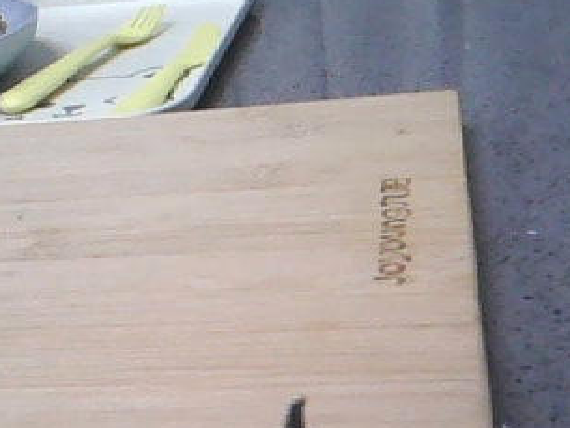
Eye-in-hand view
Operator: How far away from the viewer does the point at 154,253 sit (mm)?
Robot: 292
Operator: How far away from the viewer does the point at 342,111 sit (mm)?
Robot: 381
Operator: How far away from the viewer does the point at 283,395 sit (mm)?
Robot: 219
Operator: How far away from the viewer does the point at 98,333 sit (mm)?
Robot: 253
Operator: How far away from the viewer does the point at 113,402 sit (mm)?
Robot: 225
